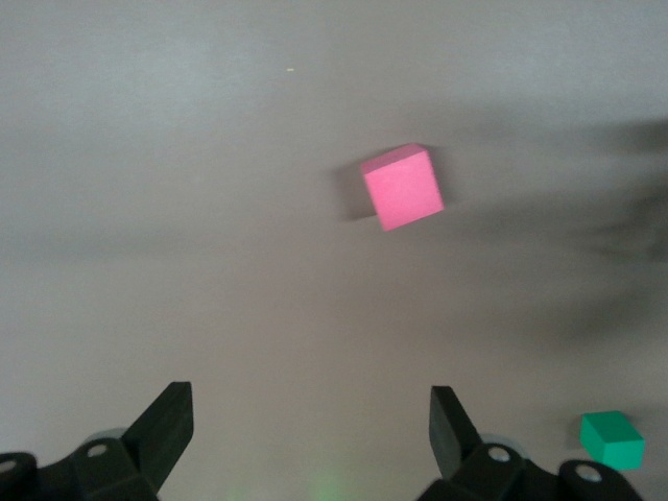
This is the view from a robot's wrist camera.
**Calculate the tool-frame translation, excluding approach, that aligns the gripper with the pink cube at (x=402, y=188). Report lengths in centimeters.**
right 7.0, up 10.5

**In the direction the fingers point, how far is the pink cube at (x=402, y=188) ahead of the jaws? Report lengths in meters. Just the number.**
0.220

